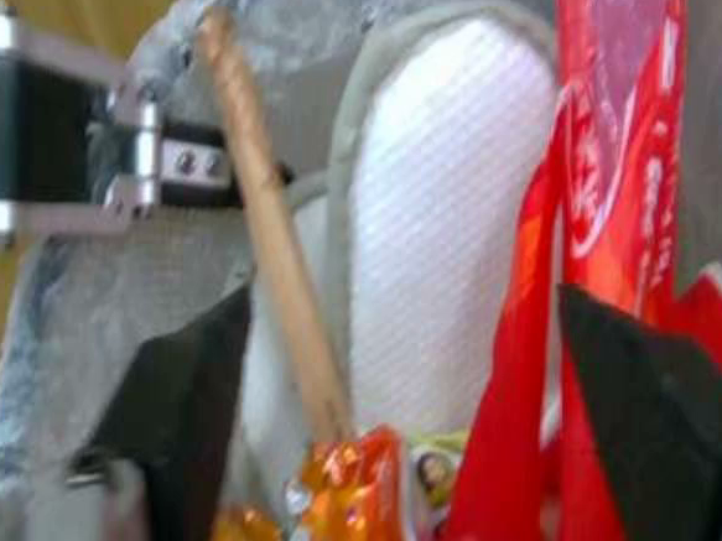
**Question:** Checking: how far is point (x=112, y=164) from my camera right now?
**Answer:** 19.2 cm.

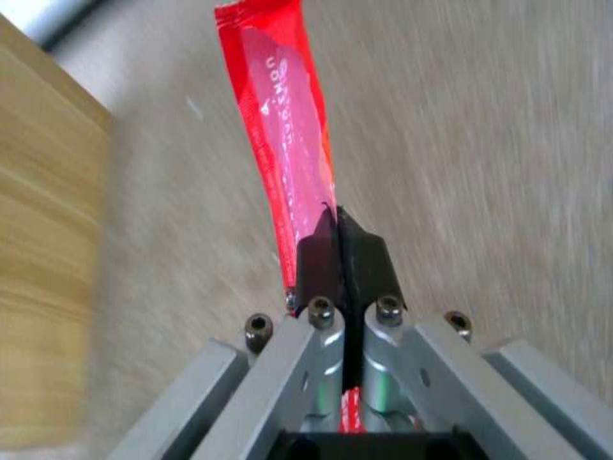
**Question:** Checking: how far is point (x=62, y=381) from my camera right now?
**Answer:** 36.6 cm.

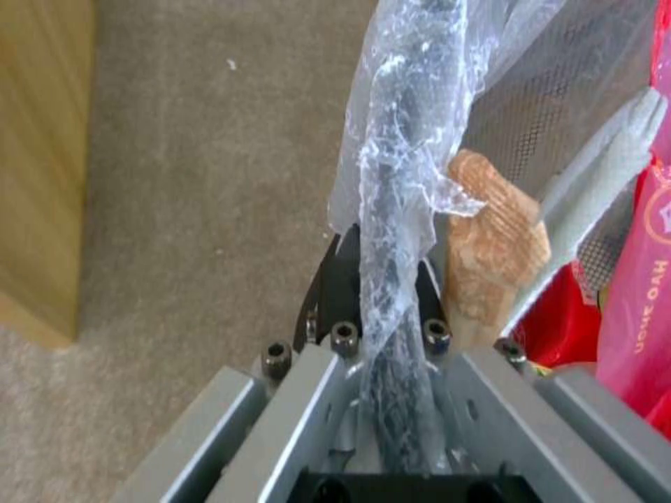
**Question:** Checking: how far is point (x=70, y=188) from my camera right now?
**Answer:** 34.9 cm.

